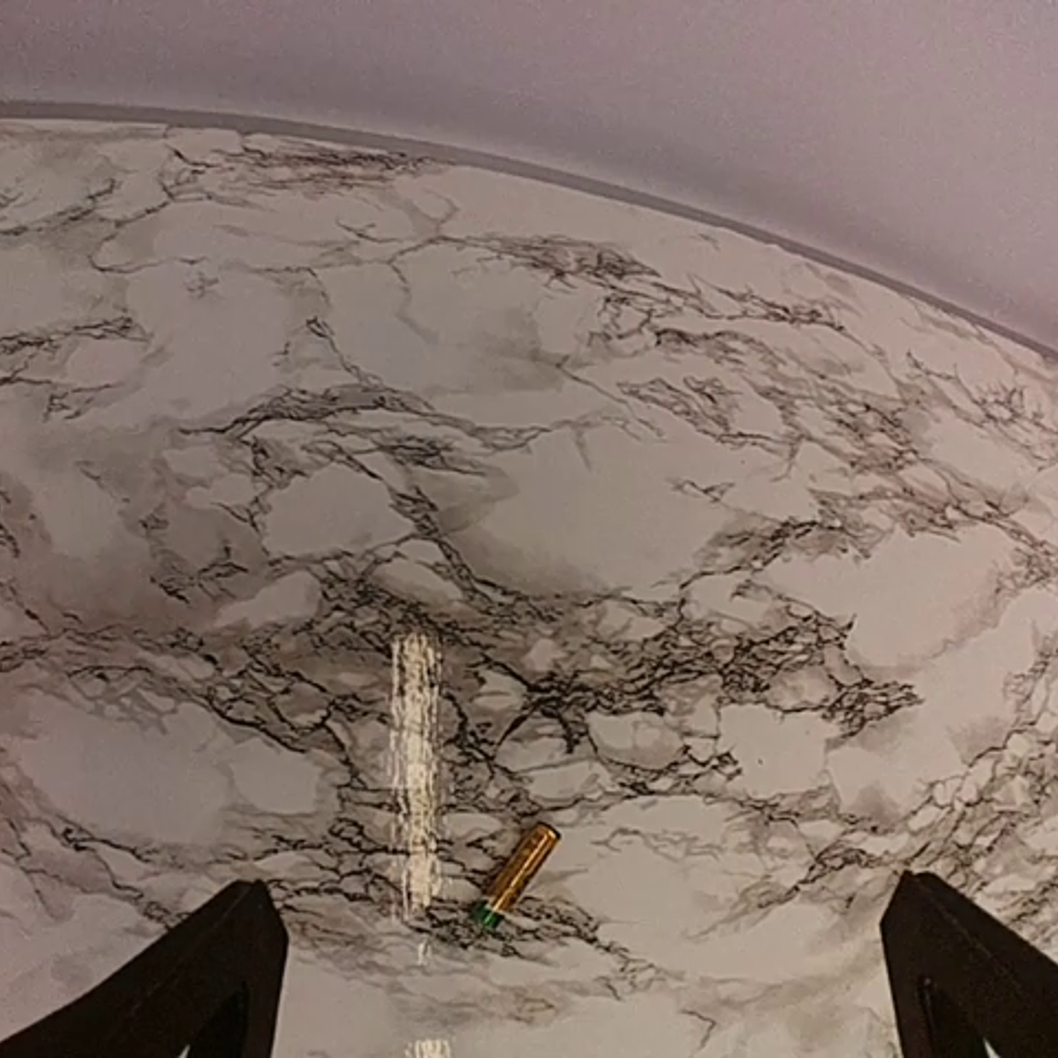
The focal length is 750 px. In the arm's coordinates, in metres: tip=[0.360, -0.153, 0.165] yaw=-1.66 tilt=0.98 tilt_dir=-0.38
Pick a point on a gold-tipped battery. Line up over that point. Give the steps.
Gold-tipped battery: pixel (541, 838)
Spot straight below the gripper: (405, 920)
Error right in the image ≈ 0.044 m
Error up in the image ≈ 0.030 m
Image right, in the arm's axes = (cos(yaw), sin(yaw)) = (cos(-1.66), sin(-1.66)) = (-0.089, -0.996)
Image up, in the arm's axes = (-sin(yaw), cos(yaw)) = (0.996, -0.089)
Move = error right · image right + error up · image up = 0.044 · (-0.089, -0.996) + 0.030 · (0.996, -0.089) = (0.026, -0.046) m
Goal = tip + move = (0.360, -0.153) + (0.026, -0.046) = (0.386, -0.199) m
Distance to move = √(0.026² + (-0.046)²) = 0.053 m
Already lined up (within 0.02 m)? 0.053 ≥ 0.02, so no
